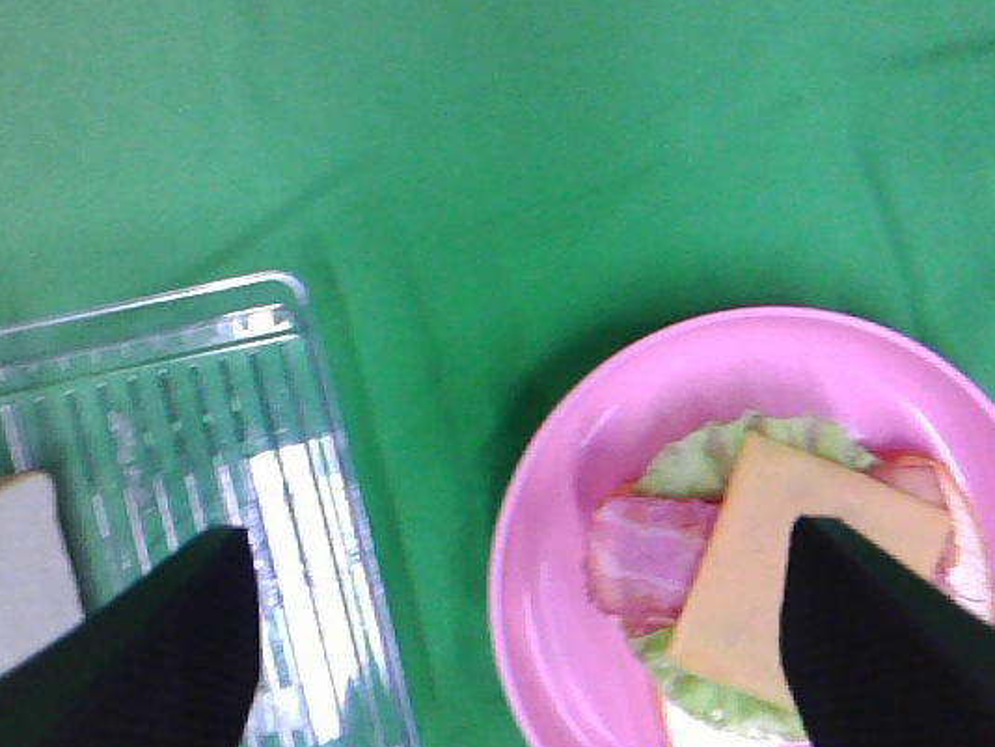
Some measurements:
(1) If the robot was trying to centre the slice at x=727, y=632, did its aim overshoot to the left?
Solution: yes
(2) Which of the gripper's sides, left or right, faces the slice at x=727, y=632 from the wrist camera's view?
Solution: right
